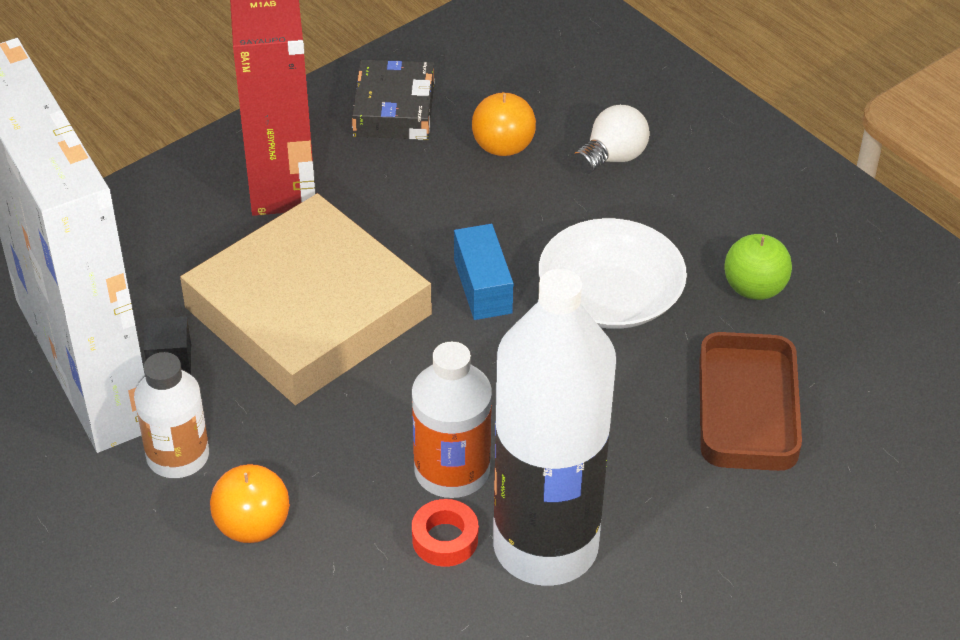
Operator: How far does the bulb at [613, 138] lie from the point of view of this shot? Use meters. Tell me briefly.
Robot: I'd say 1.84 m.
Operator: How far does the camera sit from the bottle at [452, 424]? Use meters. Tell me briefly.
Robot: The bottle at [452, 424] sits about 1.52 m away.
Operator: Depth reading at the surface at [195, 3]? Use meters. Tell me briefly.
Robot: Estimated at 3.42 m.
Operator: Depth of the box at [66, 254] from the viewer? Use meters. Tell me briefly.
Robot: Estimated at 1.45 m.
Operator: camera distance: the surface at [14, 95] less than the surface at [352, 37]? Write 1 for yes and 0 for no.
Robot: 1
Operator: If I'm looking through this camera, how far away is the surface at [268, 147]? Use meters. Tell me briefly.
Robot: About 1.76 m from the camera.
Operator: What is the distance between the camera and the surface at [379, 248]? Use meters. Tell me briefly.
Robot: It's about 1.73 m away.
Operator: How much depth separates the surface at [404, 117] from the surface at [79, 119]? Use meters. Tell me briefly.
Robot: The surface at [79, 119] sits 1.33 m further back.
